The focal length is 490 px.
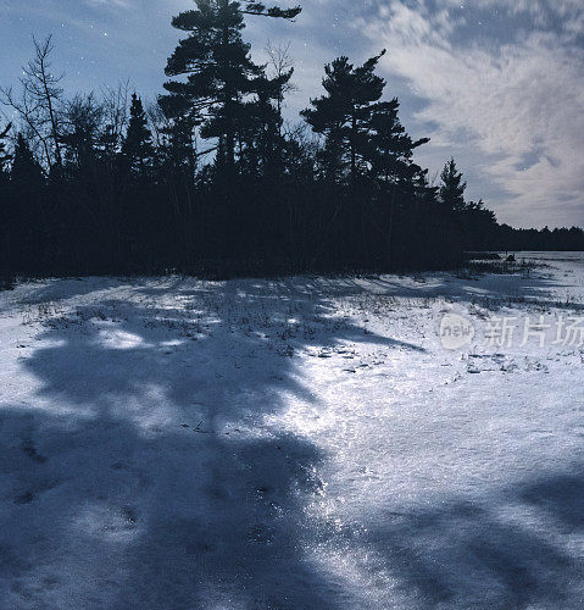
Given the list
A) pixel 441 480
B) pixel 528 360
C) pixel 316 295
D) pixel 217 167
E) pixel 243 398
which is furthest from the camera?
pixel 217 167

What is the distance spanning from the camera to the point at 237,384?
607cm

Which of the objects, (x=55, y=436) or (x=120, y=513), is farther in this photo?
(x=55, y=436)

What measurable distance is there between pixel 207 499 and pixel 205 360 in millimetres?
3558

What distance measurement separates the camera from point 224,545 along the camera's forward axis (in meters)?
3.05

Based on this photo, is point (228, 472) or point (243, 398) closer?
point (228, 472)

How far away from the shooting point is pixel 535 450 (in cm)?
441

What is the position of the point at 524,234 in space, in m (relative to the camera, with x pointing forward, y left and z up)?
(69.50, -30.37, 9.06)

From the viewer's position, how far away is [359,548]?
310cm

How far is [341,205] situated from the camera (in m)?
28.9

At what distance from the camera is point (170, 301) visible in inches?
525

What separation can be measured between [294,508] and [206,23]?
96.2 ft

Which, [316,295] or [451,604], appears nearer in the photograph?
[451,604]

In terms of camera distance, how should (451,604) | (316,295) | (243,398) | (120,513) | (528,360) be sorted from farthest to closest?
1. (316,295)
2. (528,360)
3. (243,398)
4. (120,513)
5. (451,604)

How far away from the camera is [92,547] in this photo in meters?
2.87

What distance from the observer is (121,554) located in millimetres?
2853

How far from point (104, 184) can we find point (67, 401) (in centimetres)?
2084

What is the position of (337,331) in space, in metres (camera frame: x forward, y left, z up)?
(9.79, -0.85, -0.54)

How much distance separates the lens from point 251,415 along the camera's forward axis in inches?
202

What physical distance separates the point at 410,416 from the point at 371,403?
1.73 feet

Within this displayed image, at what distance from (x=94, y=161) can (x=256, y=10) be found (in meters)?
12.9

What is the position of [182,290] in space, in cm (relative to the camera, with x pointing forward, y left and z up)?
(1617, 375, 45)

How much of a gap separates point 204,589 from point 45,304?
38.2 ft
